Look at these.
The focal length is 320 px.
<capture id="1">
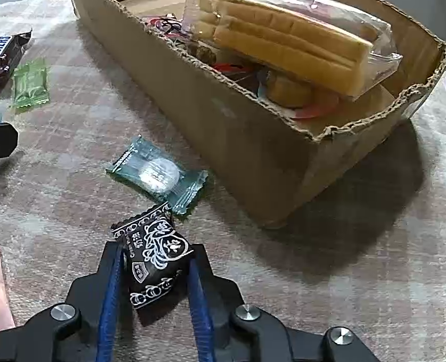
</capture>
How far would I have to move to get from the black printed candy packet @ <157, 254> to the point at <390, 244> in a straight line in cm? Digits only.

11.4

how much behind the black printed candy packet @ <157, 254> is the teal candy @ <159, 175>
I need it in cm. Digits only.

3.3

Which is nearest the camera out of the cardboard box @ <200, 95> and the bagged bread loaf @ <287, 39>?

cardboard box

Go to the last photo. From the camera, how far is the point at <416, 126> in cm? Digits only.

19.7

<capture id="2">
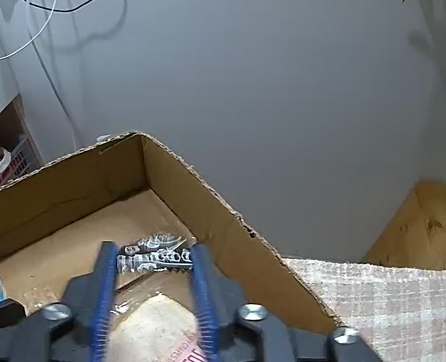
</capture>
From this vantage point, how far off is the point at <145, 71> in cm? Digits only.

54.1

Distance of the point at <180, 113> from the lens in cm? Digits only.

60.1

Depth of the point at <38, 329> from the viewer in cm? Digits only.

6.1

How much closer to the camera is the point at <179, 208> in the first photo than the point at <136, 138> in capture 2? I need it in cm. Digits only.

9.2

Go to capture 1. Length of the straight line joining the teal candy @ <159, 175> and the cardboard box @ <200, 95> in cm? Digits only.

4.8

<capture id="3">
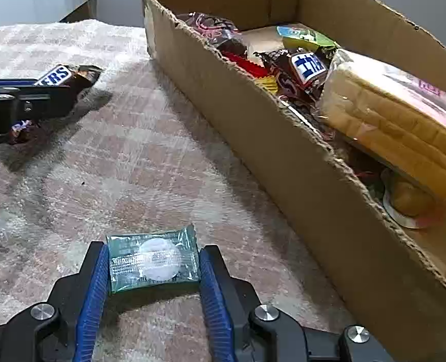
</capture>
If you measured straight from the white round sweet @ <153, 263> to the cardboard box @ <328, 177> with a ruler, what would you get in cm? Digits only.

7.2

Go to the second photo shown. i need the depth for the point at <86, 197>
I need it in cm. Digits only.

23.4

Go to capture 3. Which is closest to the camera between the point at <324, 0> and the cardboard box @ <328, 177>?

cardboard box @ <328, 177>

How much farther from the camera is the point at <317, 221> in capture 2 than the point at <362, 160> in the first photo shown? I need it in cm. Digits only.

60.7

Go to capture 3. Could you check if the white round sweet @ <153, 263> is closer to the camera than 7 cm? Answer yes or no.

no

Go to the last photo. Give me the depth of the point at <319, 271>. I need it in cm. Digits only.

13.7

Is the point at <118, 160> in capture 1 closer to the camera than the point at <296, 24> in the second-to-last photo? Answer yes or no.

yes

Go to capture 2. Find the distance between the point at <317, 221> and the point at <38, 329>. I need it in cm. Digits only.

77.4

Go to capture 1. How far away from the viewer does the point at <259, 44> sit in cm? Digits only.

15.2

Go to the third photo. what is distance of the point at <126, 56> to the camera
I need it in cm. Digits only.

22.1

